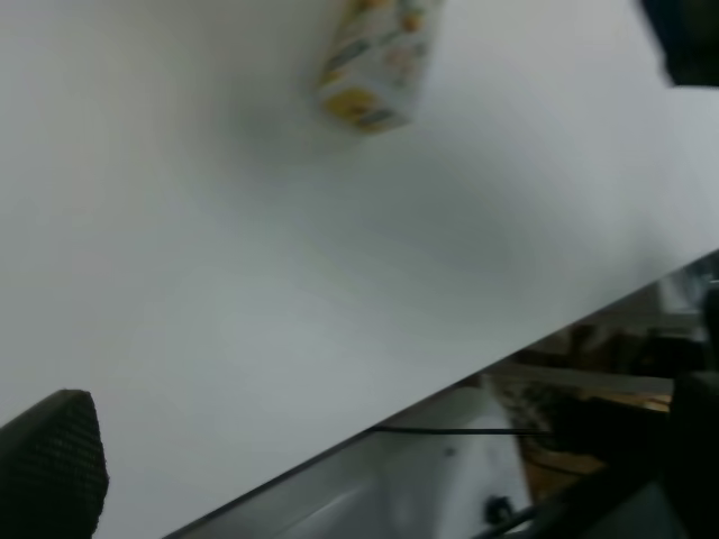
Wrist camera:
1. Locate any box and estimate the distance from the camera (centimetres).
<376, 57>, 34.4 centimetres
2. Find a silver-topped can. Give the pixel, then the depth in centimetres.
I can't spot any silver-topped can.
